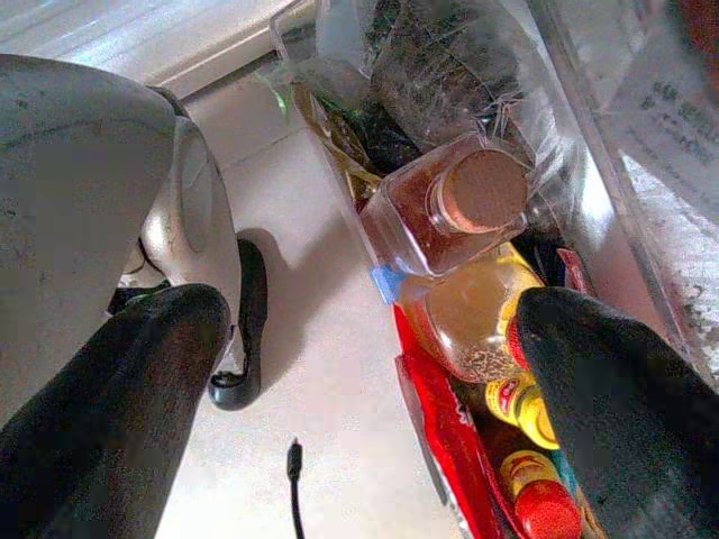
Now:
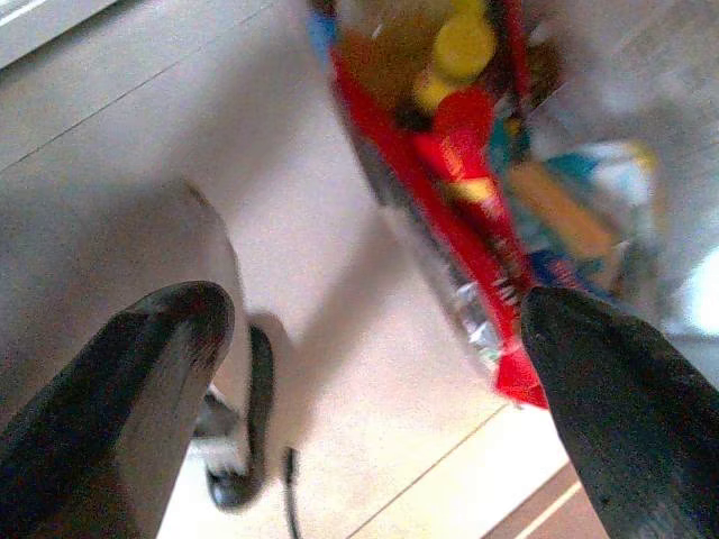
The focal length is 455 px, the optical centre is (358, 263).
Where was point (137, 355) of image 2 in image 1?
on the gripper
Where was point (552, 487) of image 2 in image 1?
out of view
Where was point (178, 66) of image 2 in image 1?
hidden
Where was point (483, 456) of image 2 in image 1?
out of view
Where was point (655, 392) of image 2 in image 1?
on the gripper
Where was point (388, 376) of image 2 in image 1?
[370, 514]
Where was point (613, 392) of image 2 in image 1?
on the gripper
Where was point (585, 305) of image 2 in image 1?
on the gripper
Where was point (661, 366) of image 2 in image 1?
on the gripper
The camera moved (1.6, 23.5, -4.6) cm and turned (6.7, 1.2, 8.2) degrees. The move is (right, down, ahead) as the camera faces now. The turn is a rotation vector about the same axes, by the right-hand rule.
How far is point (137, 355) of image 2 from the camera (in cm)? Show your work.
Match in image 1: it moves with the camera, so can't triangulate
Depth ≈ 6.6 cm
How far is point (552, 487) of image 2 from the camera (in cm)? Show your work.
Match in image 1: out of view, so can't triangulate
Depth ≈ 57.6 cm
